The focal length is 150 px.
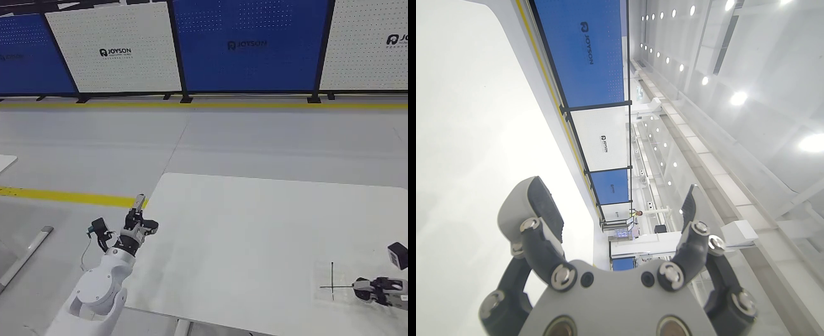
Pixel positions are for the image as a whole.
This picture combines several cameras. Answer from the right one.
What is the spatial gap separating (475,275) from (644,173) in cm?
595.7

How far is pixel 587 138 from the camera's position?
8.337ft

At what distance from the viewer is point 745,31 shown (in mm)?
2356

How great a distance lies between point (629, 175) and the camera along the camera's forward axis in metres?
3.20

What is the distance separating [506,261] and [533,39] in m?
2.19

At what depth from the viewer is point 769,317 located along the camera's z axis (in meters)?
2.18

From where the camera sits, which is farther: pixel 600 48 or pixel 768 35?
pixel 768 35

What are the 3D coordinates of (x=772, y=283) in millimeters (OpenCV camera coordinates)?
(2614, 1774, 2271)

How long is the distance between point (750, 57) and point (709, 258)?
3803 millimetres

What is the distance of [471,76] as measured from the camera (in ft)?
0.69

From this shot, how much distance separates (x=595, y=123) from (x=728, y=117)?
9.198ft

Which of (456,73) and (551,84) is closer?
(456,73)

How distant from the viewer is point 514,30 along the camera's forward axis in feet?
4.00

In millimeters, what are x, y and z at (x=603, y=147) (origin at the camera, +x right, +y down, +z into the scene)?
(-255, -560, 2678)

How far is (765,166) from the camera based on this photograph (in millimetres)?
2456

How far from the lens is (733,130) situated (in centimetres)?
294.6
